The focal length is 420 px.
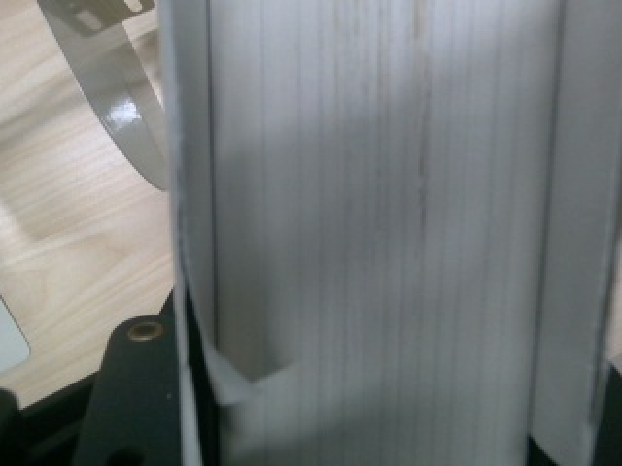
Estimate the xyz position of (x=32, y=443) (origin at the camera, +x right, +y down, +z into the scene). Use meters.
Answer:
(-0.042, 0.032, 0.060)

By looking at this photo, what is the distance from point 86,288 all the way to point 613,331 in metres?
0.387

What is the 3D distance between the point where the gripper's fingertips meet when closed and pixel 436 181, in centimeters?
6.0

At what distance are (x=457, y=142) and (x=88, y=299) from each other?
0.910 ft

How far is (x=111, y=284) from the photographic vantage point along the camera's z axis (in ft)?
0.892

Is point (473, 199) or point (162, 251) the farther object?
point (162, 251)

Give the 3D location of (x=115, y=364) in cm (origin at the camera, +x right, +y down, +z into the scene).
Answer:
(-3.1, 2.1, 6.5)

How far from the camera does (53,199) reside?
259mm

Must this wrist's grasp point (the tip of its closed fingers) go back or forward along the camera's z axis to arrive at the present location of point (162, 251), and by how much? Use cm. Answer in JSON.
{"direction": "forward", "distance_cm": 16.1}

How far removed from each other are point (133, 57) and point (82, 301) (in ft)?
0.531

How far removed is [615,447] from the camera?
0.184ft

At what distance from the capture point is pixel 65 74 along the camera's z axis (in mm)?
251

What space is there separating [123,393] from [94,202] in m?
0.237

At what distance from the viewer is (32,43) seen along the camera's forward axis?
245 millimetres

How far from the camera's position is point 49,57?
248mm

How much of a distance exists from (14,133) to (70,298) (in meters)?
0.111

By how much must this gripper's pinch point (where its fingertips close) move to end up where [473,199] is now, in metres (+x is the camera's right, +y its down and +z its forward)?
(0.021, -0.012, -0.055)

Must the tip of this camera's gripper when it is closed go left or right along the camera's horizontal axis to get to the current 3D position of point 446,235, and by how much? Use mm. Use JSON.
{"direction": "right", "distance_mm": 17}

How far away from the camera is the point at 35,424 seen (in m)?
0.061

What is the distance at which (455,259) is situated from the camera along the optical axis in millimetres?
60

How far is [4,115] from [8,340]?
147mm

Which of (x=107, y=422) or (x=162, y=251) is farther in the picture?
(x=162, y=251)

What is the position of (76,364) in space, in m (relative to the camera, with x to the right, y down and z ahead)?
(-0.160, 0.089, 0.275)

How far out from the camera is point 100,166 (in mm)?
261

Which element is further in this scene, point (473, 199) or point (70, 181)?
point (70, 181)
